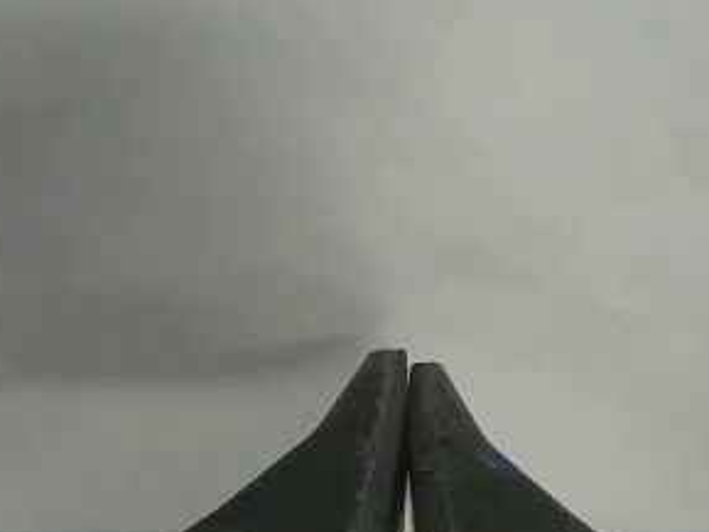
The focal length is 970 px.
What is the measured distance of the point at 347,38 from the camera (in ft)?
0.456

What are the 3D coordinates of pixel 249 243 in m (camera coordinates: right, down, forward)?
(-0.016, -0.004, 0.153)

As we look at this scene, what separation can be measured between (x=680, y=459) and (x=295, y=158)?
0.103m

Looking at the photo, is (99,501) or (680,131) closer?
(680,131)

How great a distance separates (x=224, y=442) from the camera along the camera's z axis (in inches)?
6.79

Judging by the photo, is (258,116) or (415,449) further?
(258,116)

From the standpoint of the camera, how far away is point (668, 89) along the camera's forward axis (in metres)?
0.149

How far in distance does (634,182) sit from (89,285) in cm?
8.9

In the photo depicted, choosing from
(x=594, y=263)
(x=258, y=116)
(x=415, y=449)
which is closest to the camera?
(x=415, y=449)

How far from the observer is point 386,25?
5.47 inches

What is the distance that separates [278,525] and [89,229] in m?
0.079

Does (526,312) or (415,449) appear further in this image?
(526,312)

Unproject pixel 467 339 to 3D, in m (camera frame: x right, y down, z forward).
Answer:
(0.020, 0.013, 0.168)

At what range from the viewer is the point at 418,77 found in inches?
5.64

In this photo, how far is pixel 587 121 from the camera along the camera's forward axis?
0.493 ft

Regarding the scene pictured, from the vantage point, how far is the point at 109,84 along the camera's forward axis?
0.138 meters

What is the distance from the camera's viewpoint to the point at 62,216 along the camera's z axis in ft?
0.481

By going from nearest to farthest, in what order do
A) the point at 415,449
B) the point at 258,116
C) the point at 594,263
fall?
the point at 415,449, the point at 258,116, the point at 594,263

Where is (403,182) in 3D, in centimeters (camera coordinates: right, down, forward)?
(0.8, -1.3, 15.2)

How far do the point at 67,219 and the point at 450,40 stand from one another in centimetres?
6.3

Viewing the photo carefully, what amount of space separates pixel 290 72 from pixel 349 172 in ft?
0.061

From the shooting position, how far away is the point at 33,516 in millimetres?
175
